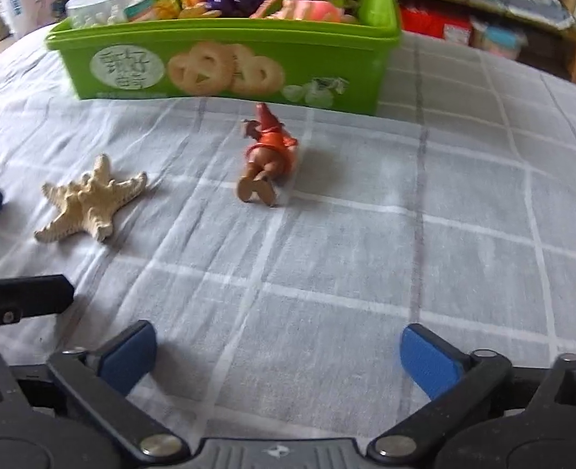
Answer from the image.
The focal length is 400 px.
Where in the image can you see a figurine?

<267, 159>

